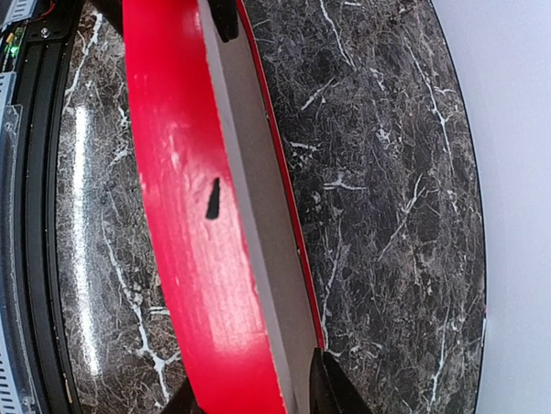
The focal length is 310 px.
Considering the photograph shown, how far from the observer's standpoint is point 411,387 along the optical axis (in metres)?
0.438

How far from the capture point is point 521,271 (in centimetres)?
46.4

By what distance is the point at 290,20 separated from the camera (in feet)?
1.429

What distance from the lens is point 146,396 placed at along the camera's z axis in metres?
0.312

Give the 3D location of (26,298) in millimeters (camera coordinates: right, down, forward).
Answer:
(-291, 108, 275)

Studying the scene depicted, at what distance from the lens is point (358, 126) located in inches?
17.70

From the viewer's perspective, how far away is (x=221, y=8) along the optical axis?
0.250 feet

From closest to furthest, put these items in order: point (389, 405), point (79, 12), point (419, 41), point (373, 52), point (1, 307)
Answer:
point (1, 307), point (79, 12), point (389, 405), point (373, 52), point (419, 41)

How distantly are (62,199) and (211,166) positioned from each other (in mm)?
340

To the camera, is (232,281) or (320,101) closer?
(232,281)

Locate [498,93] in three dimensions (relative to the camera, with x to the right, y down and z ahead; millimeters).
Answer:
(447, -225, 491)

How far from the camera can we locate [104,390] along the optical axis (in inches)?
11.62

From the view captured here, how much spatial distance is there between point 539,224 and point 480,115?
25.2 cm

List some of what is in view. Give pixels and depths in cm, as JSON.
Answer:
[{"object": "rail", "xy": [183, 224], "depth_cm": 6.1}]

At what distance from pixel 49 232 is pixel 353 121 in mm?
435

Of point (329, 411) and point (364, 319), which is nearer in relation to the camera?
point (329, 411)

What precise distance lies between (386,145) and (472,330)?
397 mm

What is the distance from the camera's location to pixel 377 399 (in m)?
0.415
